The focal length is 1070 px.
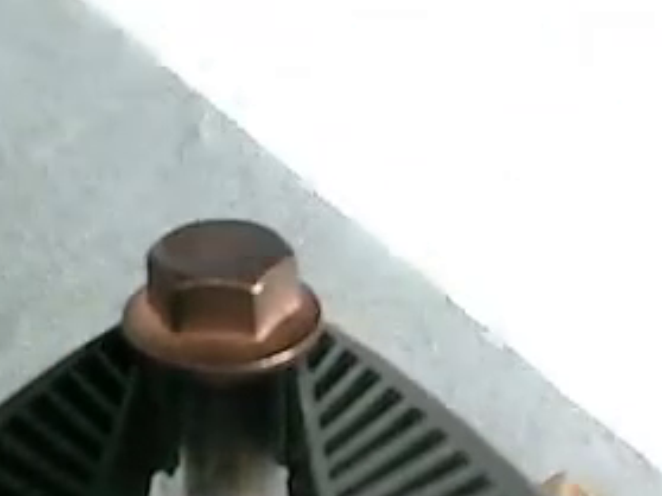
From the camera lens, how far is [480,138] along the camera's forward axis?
0.500m

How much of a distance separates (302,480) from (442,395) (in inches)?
15.08

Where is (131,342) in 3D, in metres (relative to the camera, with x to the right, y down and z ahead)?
(-0.022, 0.010, 0.115)

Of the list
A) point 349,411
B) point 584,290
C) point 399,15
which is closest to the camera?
point 349,411

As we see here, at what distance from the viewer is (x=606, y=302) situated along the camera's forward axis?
572 millimetres

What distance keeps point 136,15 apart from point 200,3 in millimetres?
28

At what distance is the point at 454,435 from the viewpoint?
10.4cm

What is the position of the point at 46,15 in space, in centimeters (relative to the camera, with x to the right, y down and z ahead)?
(-11.0, -9.0, 40.4)

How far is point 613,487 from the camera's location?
579 mm

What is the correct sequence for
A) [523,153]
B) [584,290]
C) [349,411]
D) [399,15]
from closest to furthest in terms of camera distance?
1. [349,411]
2. [399,15]
3. [523,153]
4. [584,290]

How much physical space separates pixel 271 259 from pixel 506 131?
0.397m

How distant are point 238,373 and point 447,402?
38.1cm

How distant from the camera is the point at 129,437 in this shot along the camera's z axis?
0.109 m

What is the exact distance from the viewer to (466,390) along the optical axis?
1.666ft

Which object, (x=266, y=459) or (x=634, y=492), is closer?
(x=266, y=459)

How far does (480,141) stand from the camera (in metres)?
0.501

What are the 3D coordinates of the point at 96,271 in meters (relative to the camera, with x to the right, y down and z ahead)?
(-0.074, 0.008, 0.335)

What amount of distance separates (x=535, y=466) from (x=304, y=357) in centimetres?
42.2

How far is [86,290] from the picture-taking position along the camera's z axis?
325mm

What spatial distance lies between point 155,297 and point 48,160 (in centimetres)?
24.7

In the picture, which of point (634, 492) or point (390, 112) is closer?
point (390, 112)

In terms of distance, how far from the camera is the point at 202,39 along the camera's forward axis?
1.492 feet

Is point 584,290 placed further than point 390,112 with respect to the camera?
Yes
